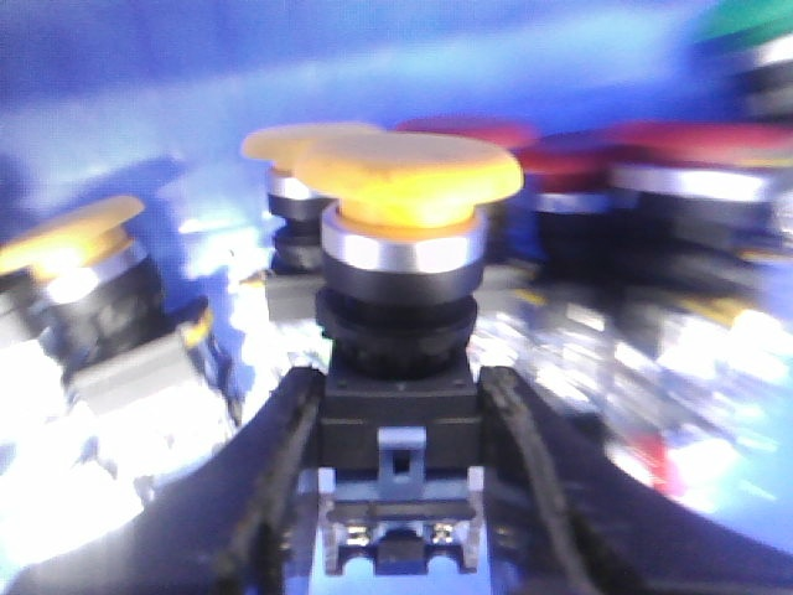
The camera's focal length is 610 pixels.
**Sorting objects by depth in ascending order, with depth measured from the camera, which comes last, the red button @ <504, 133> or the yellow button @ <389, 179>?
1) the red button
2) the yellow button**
1

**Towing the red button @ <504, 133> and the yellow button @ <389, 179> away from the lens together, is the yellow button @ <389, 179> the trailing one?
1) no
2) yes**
2

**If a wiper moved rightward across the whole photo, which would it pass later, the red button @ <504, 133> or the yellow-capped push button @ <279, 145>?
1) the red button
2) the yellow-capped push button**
1

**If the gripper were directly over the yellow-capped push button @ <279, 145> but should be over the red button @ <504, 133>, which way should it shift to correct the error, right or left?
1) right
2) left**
1

